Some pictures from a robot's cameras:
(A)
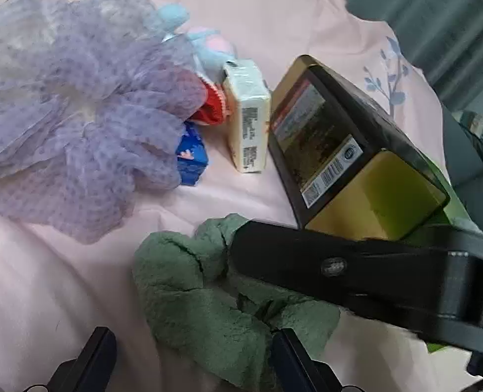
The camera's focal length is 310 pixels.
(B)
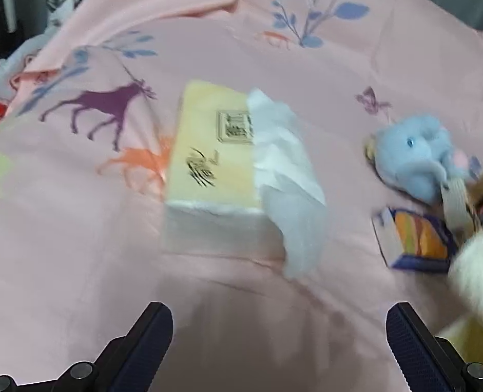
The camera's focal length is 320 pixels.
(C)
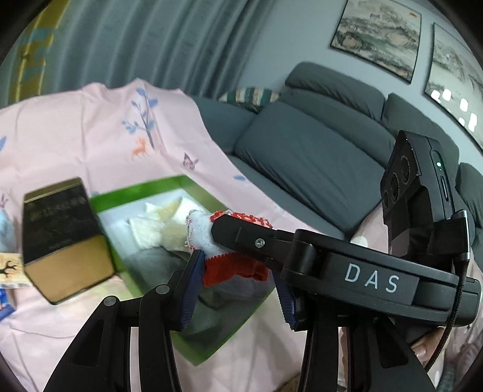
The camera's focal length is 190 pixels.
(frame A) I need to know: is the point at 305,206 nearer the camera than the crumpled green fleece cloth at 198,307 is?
no
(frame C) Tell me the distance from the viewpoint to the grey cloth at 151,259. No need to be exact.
21 centimeters
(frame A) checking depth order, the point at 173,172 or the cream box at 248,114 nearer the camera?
the point at 173,172
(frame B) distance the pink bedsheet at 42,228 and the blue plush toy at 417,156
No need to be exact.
31 centimeters
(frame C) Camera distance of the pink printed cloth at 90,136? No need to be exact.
39 centimeters
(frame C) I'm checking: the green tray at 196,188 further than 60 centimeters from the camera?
no
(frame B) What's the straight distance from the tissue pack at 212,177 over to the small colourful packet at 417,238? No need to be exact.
17 centimeters
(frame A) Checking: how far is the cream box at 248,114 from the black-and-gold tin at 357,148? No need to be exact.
7 centimeters
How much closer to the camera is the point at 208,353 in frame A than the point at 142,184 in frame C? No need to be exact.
19 centimeters
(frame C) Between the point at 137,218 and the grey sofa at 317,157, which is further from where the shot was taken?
the grey sofa at 317,157
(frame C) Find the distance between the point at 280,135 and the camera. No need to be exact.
74 centimeters
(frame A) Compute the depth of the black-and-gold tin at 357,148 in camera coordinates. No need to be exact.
19 centimeters
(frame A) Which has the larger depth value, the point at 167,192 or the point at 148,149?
the point at 167,192
